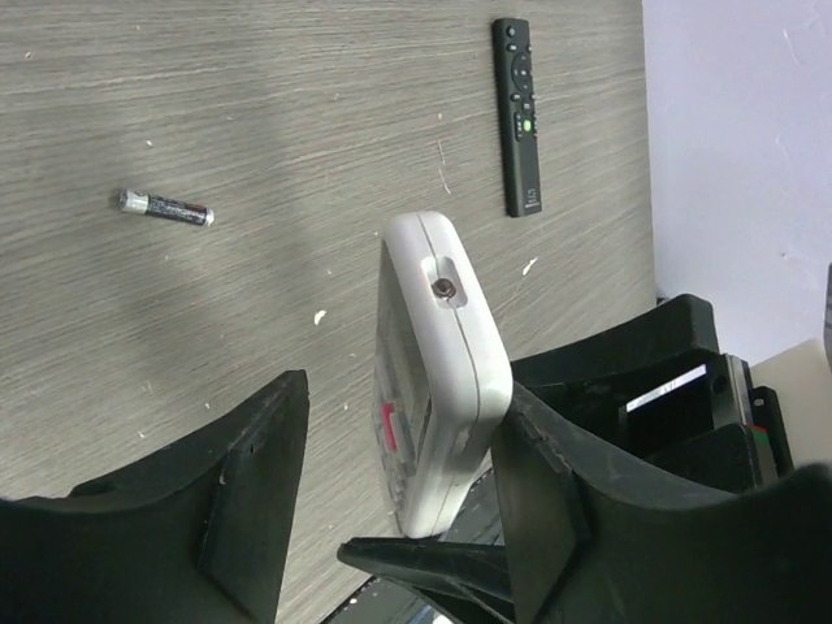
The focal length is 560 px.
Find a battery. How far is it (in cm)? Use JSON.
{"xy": [159, 207], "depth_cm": 25.5}
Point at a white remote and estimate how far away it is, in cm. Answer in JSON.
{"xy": [441, 360], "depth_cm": 11.0}
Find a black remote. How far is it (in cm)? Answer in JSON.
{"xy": [510, 29], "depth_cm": 42.8}
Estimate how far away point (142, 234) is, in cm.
25.9
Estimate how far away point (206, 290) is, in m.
0.284
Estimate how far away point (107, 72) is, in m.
0.242
